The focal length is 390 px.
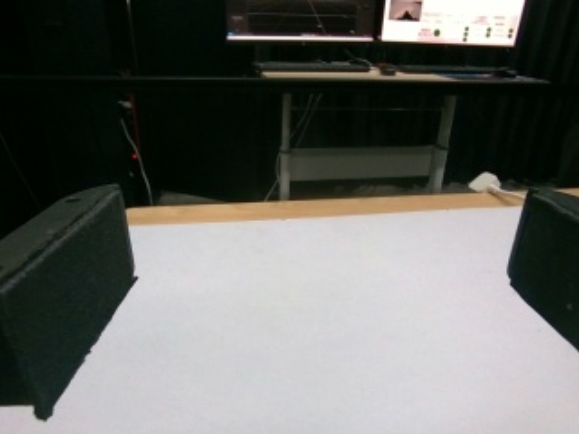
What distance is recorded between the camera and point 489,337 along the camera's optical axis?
273 millimetres

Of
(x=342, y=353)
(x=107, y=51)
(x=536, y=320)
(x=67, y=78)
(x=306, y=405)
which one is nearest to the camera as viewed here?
(x=306, y=405)

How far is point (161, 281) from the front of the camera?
1.064ft

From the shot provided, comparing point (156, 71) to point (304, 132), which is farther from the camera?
point (304, 132)

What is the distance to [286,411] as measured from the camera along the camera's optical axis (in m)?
0.21

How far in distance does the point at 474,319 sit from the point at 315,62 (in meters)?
1.51

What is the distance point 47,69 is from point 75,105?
12.8 cm

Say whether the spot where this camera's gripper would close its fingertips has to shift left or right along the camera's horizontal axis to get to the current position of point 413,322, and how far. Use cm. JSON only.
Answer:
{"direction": "right", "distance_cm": 8.0}

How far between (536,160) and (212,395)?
2.61 m

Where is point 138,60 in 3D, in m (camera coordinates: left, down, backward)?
(0.725, -0.751, -1.879)

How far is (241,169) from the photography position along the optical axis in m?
2.03

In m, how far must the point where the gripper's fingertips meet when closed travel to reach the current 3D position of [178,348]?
0.18

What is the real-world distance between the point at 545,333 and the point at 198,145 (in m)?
1.90

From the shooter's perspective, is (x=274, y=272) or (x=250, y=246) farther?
(x=250, y=246)

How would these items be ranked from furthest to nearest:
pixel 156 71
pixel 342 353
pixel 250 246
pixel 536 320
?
1. pixel 156 71
2. pixel 250 246
3. pixel 536 320
4. pixel 342 353

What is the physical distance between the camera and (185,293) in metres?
0.31

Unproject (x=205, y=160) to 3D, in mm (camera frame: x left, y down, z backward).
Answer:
(435, -295, -2036)

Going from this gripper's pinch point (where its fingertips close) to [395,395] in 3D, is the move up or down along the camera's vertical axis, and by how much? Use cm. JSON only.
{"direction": "down", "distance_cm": 10.1}

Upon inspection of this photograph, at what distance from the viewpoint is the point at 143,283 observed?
0.32 metres

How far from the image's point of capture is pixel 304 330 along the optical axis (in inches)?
10.85

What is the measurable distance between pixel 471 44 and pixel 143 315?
162.3 centimetres

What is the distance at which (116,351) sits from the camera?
0.25m

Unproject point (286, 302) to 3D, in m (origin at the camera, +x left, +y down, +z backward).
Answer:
(0.002, 0.066, -0.303)

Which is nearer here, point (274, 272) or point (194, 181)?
point (274, 272)

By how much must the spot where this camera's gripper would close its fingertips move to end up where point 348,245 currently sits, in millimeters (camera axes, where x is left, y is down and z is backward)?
(-48, 26, -281)

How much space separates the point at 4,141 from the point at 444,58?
66.27 inches

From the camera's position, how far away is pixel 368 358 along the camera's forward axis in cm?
25.1
